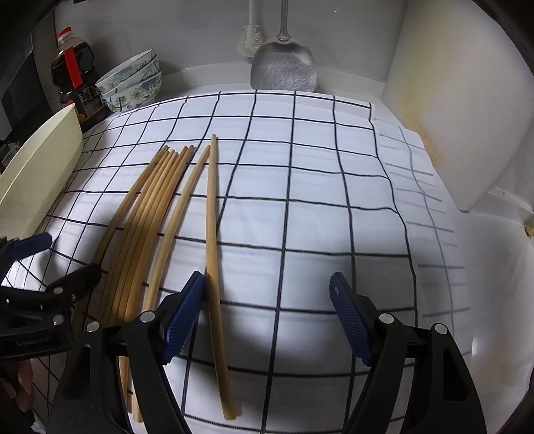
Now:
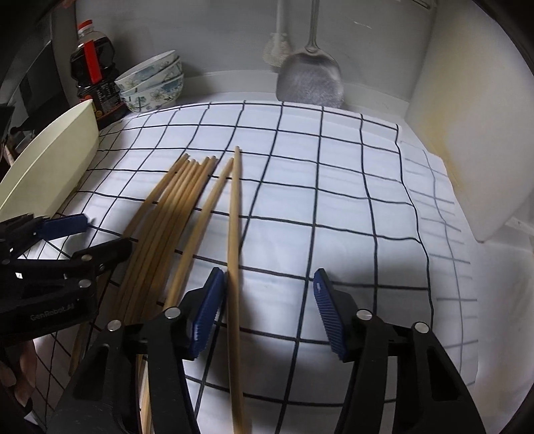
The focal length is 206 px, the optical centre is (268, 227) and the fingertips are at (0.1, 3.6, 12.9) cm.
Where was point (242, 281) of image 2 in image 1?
[220, 256]
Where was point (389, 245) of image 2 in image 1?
[364, 215]
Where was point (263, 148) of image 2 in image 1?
[238, 133]
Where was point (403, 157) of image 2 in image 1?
[377, 133]
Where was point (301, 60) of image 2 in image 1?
[273, 49]
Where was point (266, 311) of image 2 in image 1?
[246, 283]
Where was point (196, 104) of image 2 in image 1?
[174, 100]
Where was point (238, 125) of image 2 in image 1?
[214, 114]
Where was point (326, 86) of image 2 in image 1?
[299, 72]
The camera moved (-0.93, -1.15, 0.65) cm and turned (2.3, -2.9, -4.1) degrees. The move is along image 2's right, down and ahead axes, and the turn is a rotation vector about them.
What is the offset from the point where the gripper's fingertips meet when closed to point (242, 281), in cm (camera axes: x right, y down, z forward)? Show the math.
Match in image 1: (220, 256)
Lens distortion: small
With the camera's turn undone = (220, 256) rotated by (-2.3, 2.9, 4.1) degrees = (228, 261)
Parallax in y = 261 - 281 = -20 px
Pixels from centre = 261 - 227 = 34 px
Depth = (focal length × move down - pixels from centre × move ahead) / parallax = (206 × (-1.15) - 34 × 0.65) / (-20) = (-236.9 - 22.1) / (-20) = -259 / (-20) = 12.9 cm
Right of the camera = (x - centre x) × depth / focal length = (242 - 268) × 12.9 / 206 = -1.6 cm
Down from the camera = (y - centre y) × depth / focal length = (281 - 227) × 12.9 / 206 = 3.4 cm
From the fingertips = (right, down, depth) - fingertips = (-1.6, 3.4, 12.9) - (0.1, 3.6, 12.9) = (-1.7, -0.2, 0.0) cm
If I closed now, would that point be between the fingertips? yes
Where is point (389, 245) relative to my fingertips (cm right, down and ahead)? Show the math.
Match in image 1: (364, 215)
Lens distortion: too large to triangulate
Estimated depth ≈ 13.4 cm
Right of the camera ≈ 9.1 cm
Down from the camera ≈ 1.3 cm
From the fingertips = (right, down, depth) - fingertips = (9.1, 1.3, 13.4) - (0.1, 3.6, 12.9) = (9.0, -2.3, 0.5) cm
If I closed now, would that point be between the fingertips? no
